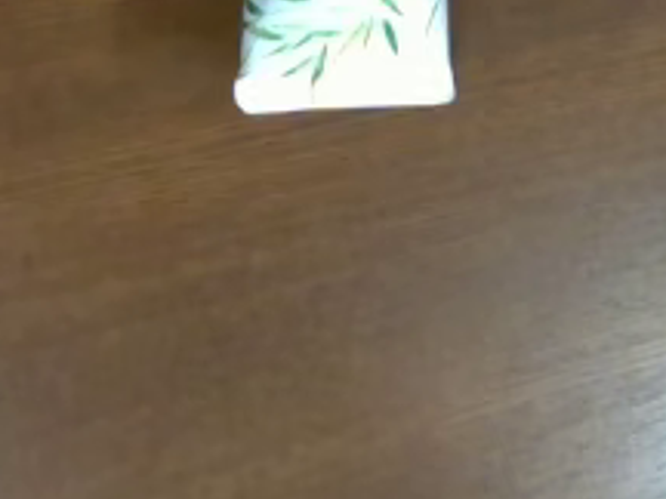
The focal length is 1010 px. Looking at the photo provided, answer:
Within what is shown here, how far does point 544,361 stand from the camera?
33.2 centimetres

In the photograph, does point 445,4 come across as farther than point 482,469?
No

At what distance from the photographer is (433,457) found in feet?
1.09

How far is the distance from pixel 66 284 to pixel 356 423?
0.10 metres

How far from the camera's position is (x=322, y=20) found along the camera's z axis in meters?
0.26

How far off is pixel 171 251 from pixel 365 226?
0.06 metres

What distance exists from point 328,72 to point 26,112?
0.295ft

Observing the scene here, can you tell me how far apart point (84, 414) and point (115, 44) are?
11.1 centimetres

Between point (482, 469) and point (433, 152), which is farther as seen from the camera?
point (482, 469)

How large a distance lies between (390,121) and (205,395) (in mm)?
102

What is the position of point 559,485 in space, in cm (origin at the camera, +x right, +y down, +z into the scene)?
(7.7, 7.9, 34.1)

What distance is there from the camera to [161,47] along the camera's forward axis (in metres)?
0.29

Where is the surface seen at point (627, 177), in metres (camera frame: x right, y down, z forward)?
(0.097, -0.024, 0.325)

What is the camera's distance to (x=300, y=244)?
312mm

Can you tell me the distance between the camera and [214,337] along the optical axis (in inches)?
12.32

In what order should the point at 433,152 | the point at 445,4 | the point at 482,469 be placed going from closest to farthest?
the point at 445,4
the point at 433,152
the point at 482,469

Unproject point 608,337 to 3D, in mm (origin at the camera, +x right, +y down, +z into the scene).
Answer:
(93, 29, 334)

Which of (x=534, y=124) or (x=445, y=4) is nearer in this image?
(x=445, y=4)

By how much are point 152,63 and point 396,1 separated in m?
0.08

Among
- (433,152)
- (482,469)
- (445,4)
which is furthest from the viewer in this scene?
(482,469)

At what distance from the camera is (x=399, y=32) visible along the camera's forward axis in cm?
27.5

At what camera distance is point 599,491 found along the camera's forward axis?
13.53 inches

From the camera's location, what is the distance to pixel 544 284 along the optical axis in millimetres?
327
